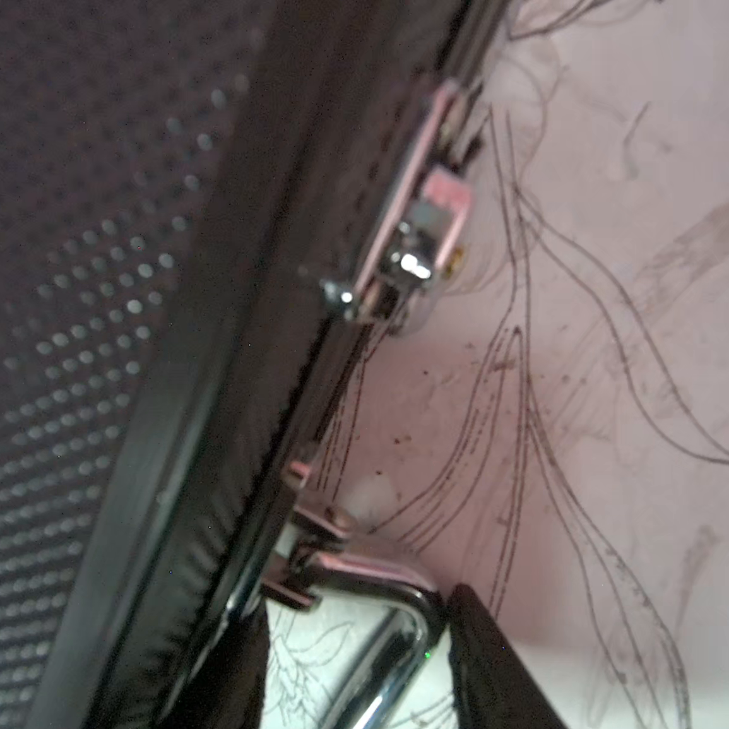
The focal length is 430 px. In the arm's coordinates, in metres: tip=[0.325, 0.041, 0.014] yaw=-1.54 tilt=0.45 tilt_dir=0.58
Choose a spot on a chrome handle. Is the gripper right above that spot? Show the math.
Chrome handle: pixel (387, 656)
Going straight down, the gripper lands at: (369, 595)
Error right in the image ≈ 0.005 m
Error up in the image ≈ -0.013 m
Image right, in the arm's axes = (cos(yaw), sin(yaw)) = (cos(-1.54), sin(-1.54)) = (0.031, -1.000)
Image up, in the arm's axes = (-sin(yaw), cos(yaw)) = (1.000, 0.031)
Move = error right * image right + error up * image up = 0.005 * (0.031, -1.000) + (-0.013) * (1.000, 0.031) = (-0.013, -0.005) m
New position = tip + move = (0.325, 0.041) + (-0.013, -0.005) = (0.312, 0.036) m
Distance to move = sqrt((-0.013)^2 + (-0.005)^2) = 0.014 m
Lined up (within 0.02 m)? 0.014 < 0.02, so yes
